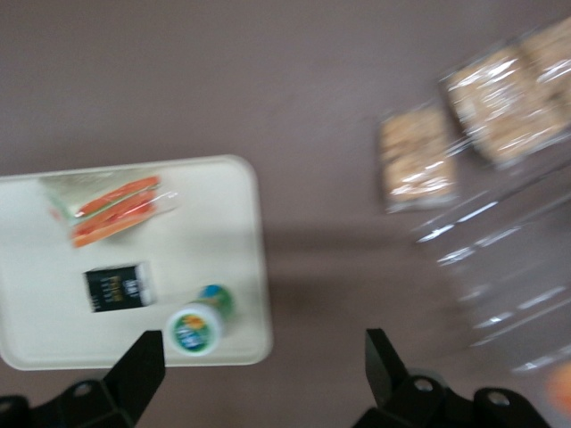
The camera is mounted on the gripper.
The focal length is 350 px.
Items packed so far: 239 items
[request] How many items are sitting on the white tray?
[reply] There are three items on the white tray.
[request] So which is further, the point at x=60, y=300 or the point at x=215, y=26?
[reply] the point at x=60, y=300
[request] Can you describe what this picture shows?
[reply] A blurry view from above shows a white tray with a bag of orange sticks, a small black packet and a small bottle on a brown surface, with wrapped tan snacks and a clear plastic container to the right and black gripper fingers at the bottom.
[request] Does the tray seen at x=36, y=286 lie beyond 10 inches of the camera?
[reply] yes
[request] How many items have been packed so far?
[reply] 239 items
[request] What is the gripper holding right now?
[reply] Nothing, it's empty.
